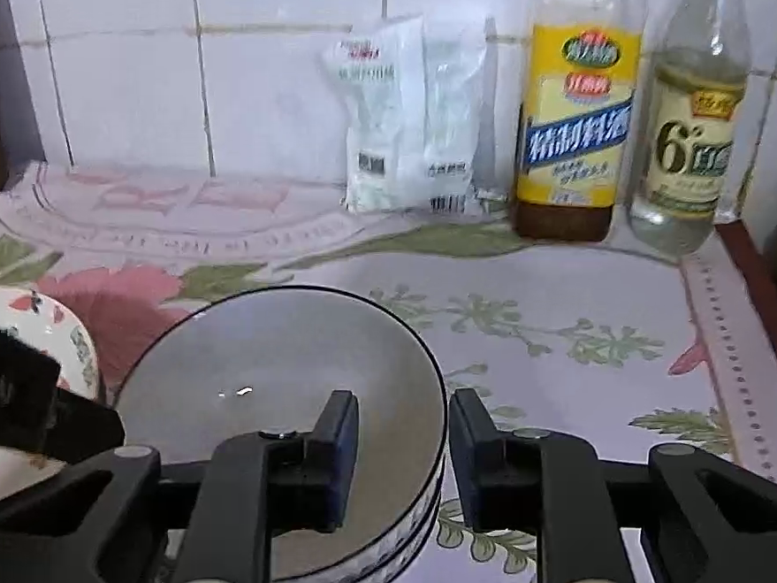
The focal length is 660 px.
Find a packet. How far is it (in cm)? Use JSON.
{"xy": [407, 79], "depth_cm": 45.5}
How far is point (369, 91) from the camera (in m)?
0.452
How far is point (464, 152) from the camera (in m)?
0.471
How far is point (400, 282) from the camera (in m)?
0.435
